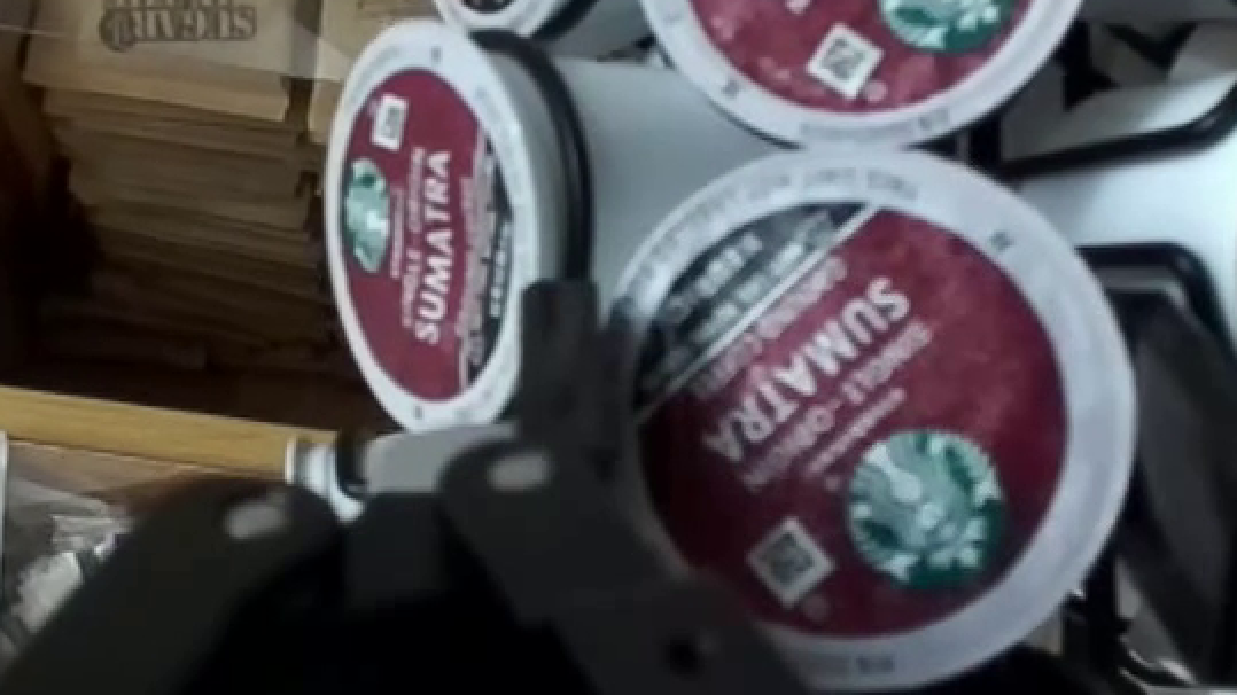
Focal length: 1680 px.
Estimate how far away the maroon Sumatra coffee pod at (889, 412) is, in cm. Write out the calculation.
Physical size ≈ 4.7 cm
Edge pixels: (674, 209), (1076, 589)
Size in the image = √((1076 - 674)² + (589 - 209)²) = 553 px
Depth = focal length × physical size / size in the image = 1680 × 4.7 / 553 = 14.3 cm
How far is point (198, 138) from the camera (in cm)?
41.1
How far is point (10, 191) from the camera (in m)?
0.44
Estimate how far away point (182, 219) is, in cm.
44.1
